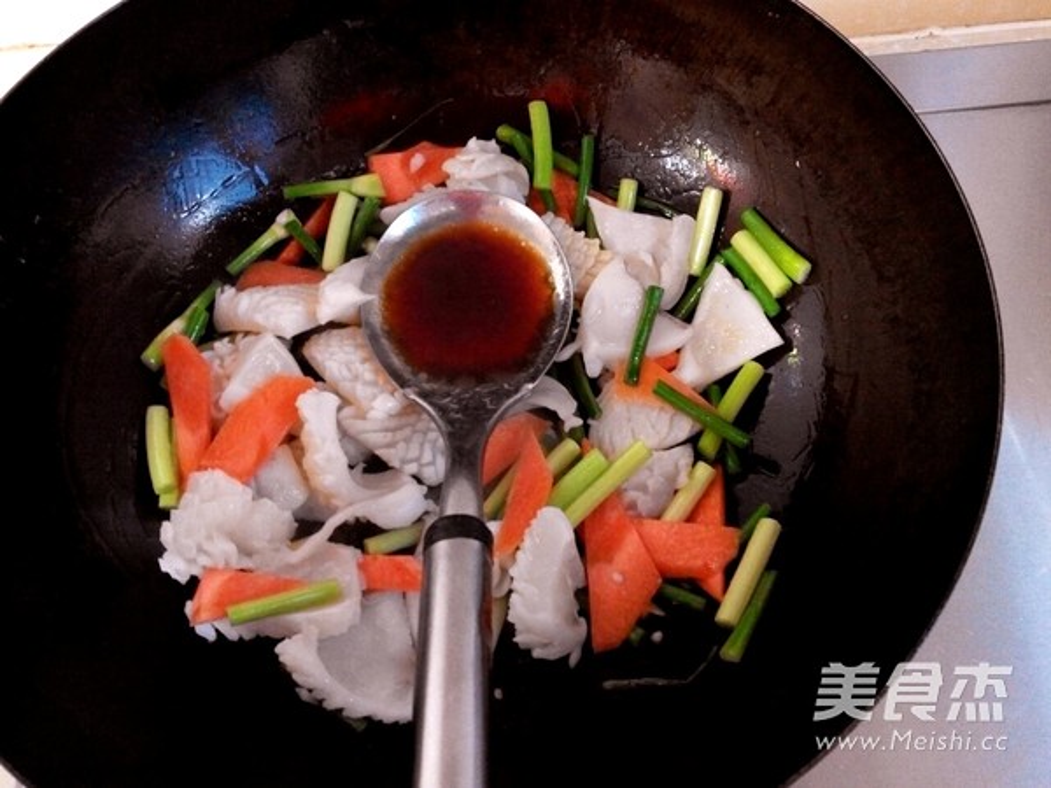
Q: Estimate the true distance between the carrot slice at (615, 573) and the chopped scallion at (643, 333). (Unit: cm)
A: 8.9
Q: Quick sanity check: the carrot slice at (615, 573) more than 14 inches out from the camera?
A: yes
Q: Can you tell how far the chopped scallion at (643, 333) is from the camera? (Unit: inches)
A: 20.6
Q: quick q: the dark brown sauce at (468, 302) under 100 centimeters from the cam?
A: yes
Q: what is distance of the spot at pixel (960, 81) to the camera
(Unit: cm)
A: 59.9
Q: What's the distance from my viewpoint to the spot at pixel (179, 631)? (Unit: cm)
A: 49.6
